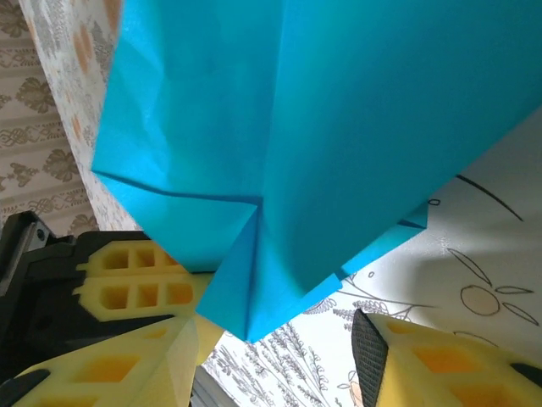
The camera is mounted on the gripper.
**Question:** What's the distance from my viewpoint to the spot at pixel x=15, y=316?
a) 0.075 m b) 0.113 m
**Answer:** b

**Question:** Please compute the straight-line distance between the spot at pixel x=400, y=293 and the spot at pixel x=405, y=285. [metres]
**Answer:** 0.004 m

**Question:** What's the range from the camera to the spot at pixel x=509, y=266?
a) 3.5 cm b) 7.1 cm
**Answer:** b

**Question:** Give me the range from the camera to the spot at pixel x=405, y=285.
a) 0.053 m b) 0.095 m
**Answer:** b

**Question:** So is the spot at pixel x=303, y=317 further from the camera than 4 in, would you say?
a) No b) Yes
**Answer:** b

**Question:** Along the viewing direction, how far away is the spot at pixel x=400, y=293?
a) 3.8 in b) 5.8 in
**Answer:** a

